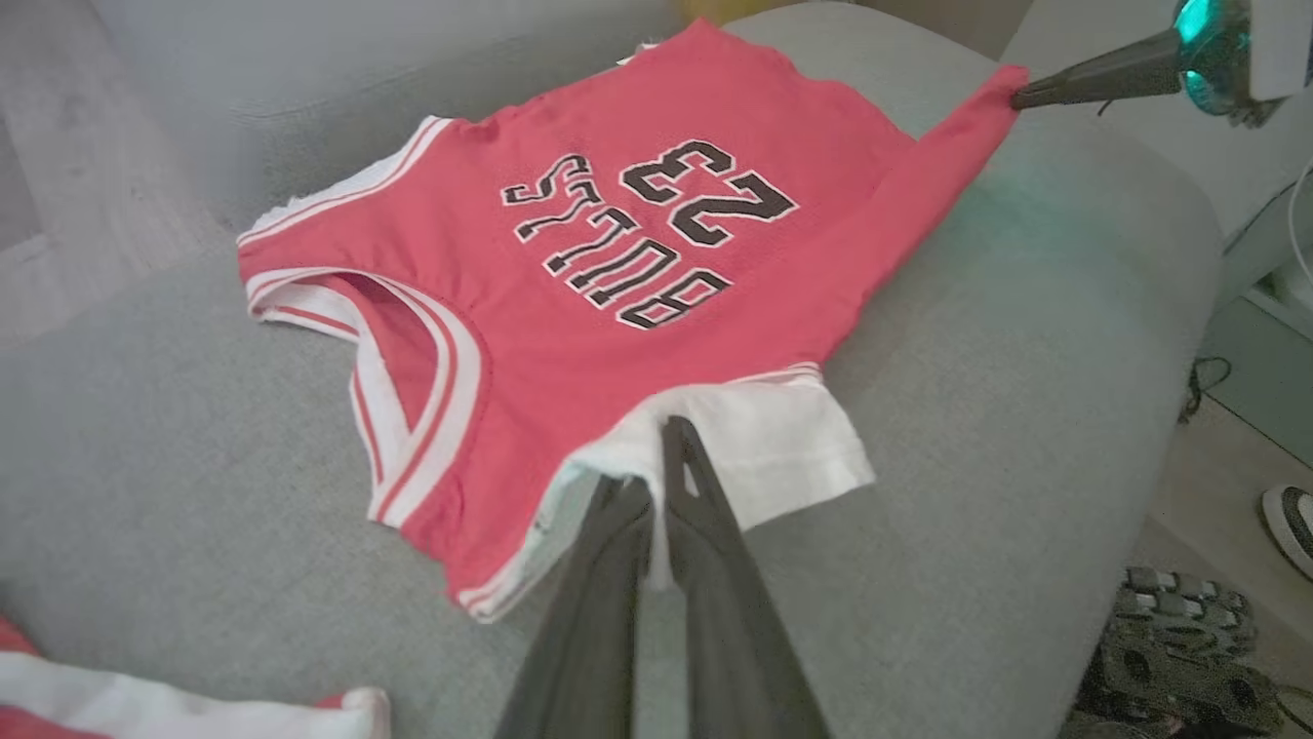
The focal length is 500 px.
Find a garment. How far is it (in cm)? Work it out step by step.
Pixel: (612, 247)
Edges: (355, 407), (965, 186)
Size in pixels = √((965 - 355)² + (407 - 186)²) = 649 px
Physical size ≈ 34.8 cm
Distance from the camera = focal length × physical size / size in pixels = 500 × 34.8 / 649 = 26.8 cm
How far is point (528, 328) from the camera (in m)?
0.254
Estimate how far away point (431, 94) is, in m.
0.483
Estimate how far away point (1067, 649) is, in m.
0.224
